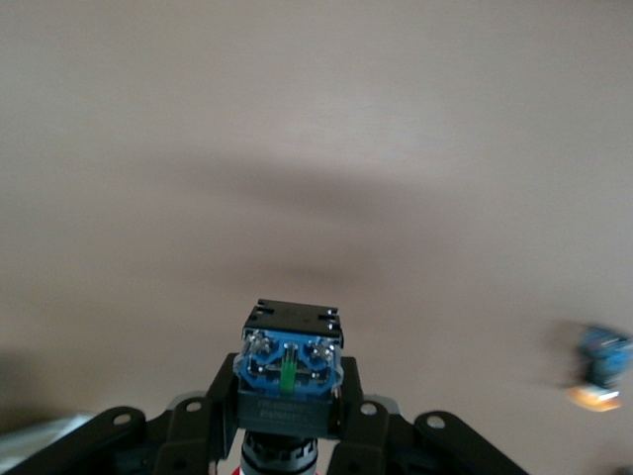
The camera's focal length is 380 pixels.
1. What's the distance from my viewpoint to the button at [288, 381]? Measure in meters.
0.124 m
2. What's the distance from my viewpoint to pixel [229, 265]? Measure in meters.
0.412 m
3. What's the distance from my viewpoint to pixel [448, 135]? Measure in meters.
0.371 m
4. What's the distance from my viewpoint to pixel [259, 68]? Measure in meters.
0.367 m
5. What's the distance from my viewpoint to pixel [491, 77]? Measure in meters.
0.358 m
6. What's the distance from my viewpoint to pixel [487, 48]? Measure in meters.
0.352 m
